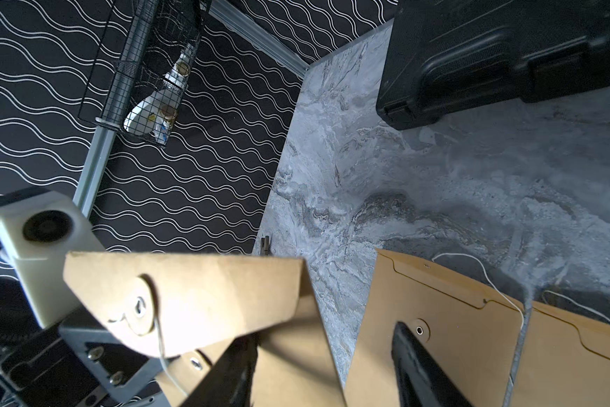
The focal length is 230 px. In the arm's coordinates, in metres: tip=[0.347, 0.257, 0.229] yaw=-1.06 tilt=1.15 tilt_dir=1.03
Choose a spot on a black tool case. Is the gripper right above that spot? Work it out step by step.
Black tool case: pixel (474, 52)
Going straight down, the gripper lands at: (494, 332)
Gap right in the picture ≈ 0.067 m, after correcting for the viewing angle (in raw pixels, the point is left of the landing spot)
Gap up in the picture ≈ 0.249 m
Picture right, in the arm's axes = (cos(yaw), sin(yaw)) = (cos(-1.06), sin(-1.06)) = (0.489, -0.872)
Picture up, in the arm's axes = (-sin(yaw), cos(yaw)) = (0.872, 0.489)
Move = gap right × picture right + gap up × picture up = 0.067 × (0.489, -0.872) + 0.249 × (0.872, 0.489) = (0.250, 0.063) m
Target = tip + move = (0.347, 0.257) + (0.250, 0.063) = (0.597, 0.320) m
Distance to move = √(0.250² + 0.063²) = 0.258 m
Lined up (within 0.02 m)? 0.258 ≥ 0.02, so no
